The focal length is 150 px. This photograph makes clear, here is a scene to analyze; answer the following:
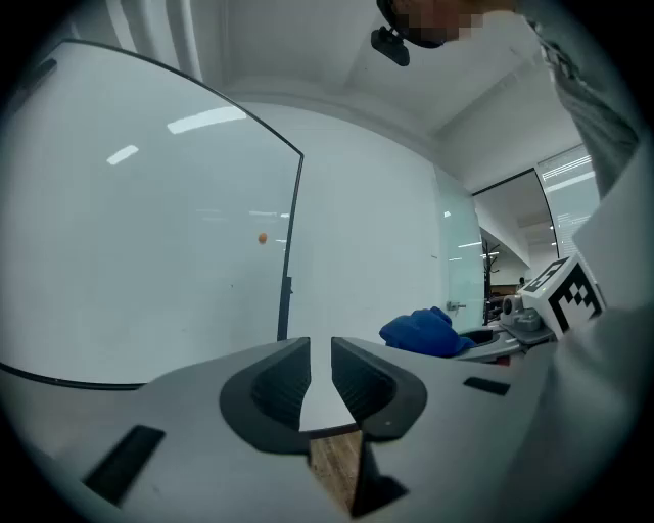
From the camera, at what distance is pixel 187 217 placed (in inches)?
11.75

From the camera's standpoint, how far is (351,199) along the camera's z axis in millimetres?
975

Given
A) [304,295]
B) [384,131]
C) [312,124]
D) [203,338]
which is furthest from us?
[384,131]

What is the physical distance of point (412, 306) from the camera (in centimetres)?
101.3

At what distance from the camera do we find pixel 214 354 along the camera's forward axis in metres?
0.333

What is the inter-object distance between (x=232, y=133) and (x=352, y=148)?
3.240ft

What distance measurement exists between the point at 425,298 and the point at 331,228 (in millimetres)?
906

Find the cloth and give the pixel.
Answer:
(424, 331)

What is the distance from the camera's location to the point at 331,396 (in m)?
0.743

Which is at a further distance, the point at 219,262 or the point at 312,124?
the point at 312,124

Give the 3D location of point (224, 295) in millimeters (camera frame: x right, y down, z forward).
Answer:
(-285, 96, 379)

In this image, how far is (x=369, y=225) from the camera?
0.987 m

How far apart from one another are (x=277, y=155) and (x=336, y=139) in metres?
0.795

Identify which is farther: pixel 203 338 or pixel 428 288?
pixel 428 288

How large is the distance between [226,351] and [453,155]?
2659 mm

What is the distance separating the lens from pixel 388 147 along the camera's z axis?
1.205m

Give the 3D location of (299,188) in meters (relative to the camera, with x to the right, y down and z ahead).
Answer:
(-0.162, -0.449, 0.882)

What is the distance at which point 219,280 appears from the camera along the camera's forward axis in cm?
36.9
